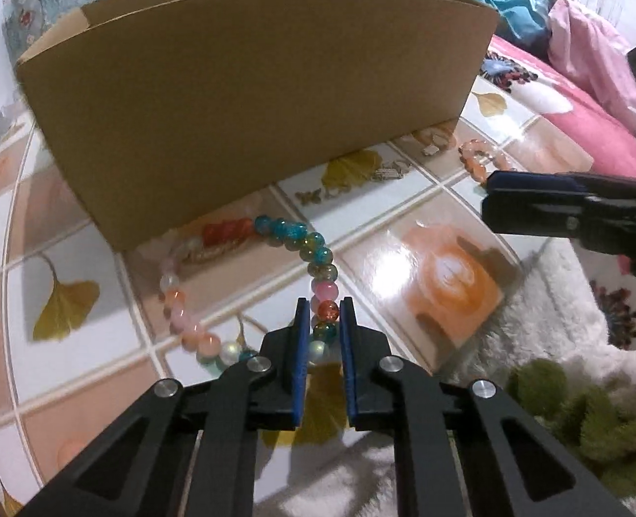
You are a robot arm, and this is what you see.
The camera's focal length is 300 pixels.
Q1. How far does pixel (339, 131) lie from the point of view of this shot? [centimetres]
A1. 17.6

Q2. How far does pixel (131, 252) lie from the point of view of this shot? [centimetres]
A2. 14.3

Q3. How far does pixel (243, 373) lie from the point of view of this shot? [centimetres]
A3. 7.7

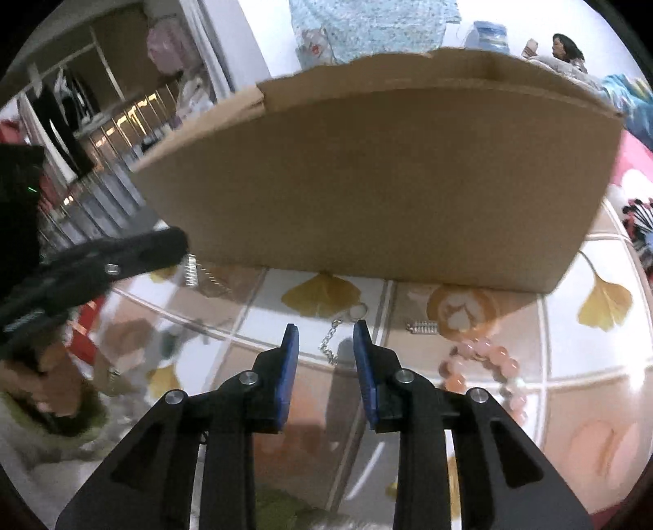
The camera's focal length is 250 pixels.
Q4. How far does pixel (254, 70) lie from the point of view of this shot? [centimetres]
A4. 133.7

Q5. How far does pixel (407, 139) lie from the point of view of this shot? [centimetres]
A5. 7.6

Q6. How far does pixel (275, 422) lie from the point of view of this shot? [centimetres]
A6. 6.2

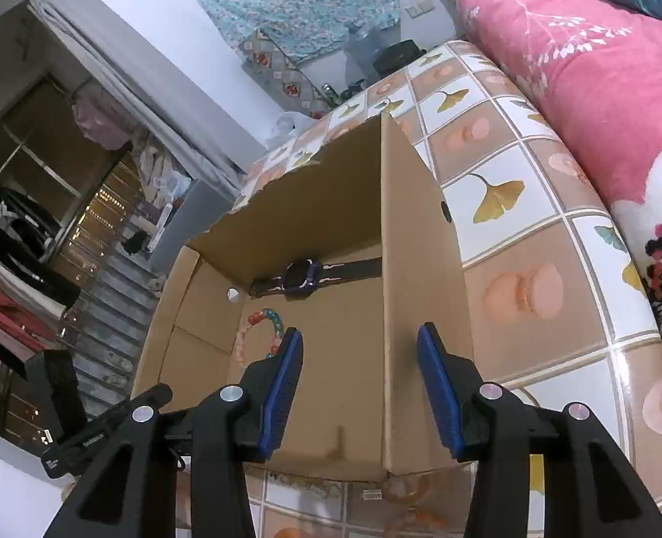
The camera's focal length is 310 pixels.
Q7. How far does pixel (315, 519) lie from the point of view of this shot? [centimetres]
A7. 19.4

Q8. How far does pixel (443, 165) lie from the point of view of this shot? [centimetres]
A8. 29.7

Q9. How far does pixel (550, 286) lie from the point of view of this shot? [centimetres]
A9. 16.1

